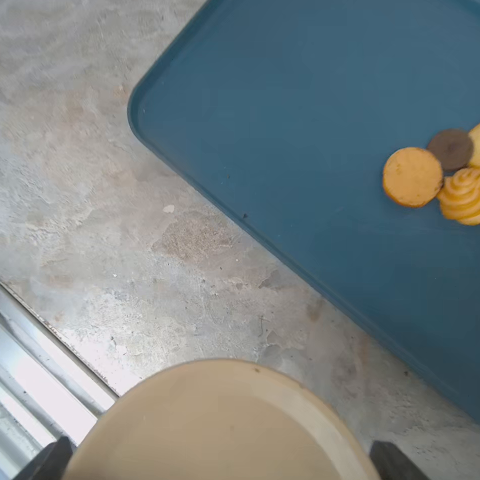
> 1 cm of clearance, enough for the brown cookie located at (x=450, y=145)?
Nope
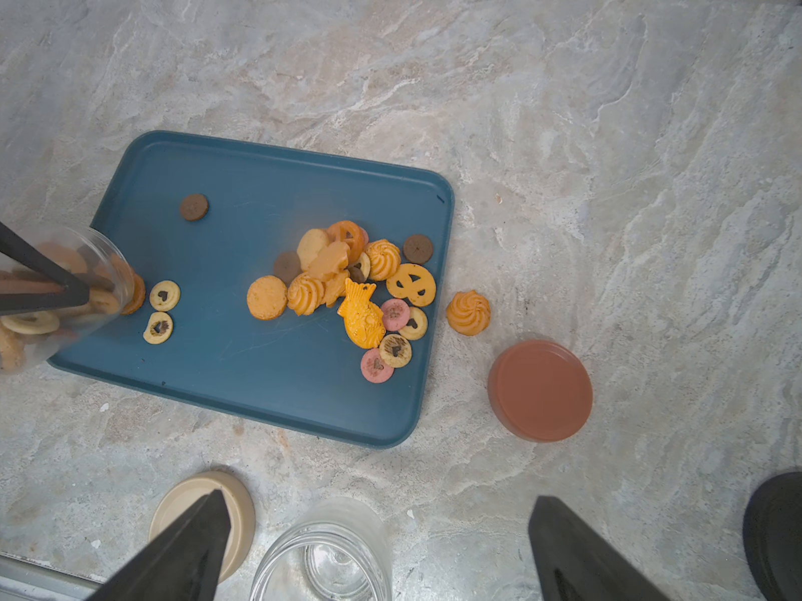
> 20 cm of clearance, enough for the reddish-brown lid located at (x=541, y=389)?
Yep
